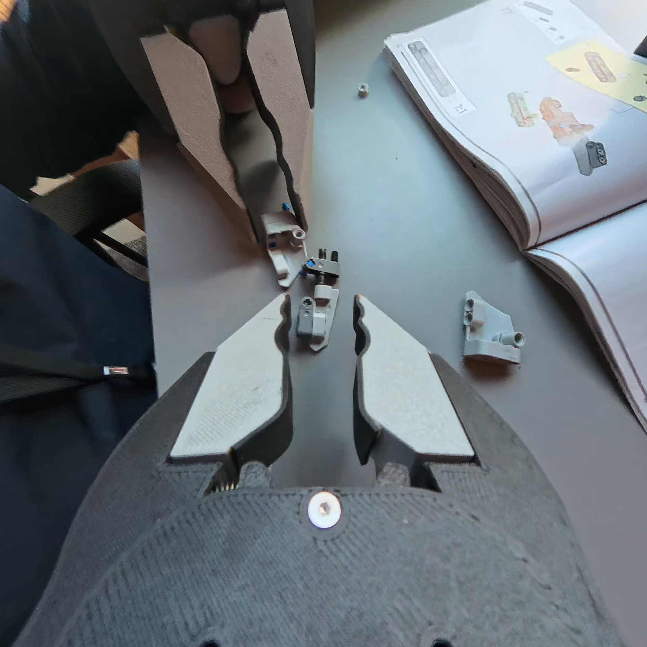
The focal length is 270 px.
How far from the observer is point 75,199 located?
13.37 inches

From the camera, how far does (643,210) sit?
0.14m

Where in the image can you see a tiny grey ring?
(364, 90)

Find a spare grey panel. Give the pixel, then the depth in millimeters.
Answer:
(490, 332), 146 millimeters

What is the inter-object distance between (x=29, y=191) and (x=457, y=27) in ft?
1.44

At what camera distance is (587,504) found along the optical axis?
122mm

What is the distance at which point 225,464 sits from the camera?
0.203 ft

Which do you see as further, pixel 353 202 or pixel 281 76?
pixel 353 202

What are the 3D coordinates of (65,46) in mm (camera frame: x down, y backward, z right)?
(-202, -198, -188)

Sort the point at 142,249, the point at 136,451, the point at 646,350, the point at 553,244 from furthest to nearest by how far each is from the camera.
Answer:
the point at 142,249 → the point at 553,244 → the point at 646,350 → the point at 136,451

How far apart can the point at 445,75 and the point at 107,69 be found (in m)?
0.25

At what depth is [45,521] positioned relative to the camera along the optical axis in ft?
0.51

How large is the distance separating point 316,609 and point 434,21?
34.1cm

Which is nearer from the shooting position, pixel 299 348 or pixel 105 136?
pixel 299 348

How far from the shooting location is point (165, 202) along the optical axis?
210mm

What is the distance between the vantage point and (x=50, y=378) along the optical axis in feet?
0.58

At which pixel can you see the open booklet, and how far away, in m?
(525, 122), 0.164 m

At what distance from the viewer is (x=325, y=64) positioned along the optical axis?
22.1cm

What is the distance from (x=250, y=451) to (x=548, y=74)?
0.28 meters

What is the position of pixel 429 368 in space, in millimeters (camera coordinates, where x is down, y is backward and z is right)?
(15, -88, 34)
